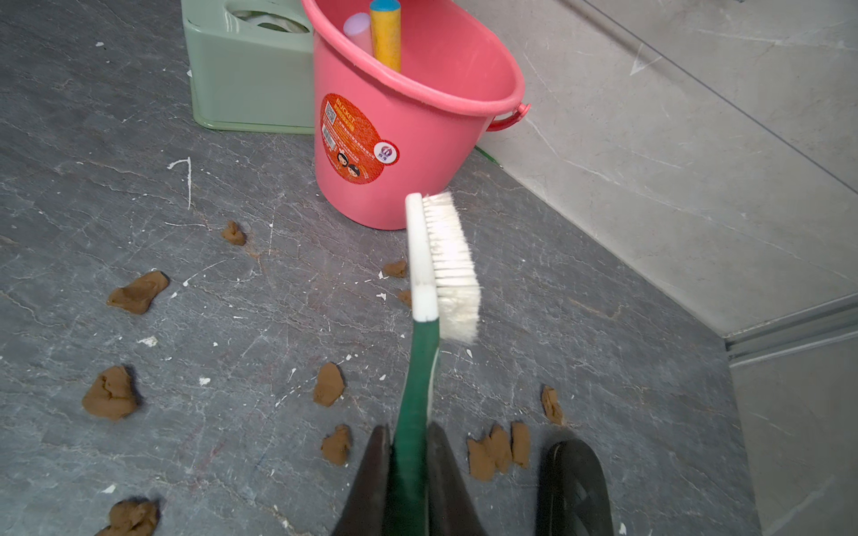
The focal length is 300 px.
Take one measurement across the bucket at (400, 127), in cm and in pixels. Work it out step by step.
Real span ≈ 18.9 cm
Edges: (314, 117), (521, 101)
Span in the image = √((521 - 314)² + (117 - 101)²) = 208 px
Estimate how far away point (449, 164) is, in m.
0.297
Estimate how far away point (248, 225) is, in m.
0.313
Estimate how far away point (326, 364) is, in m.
0.266
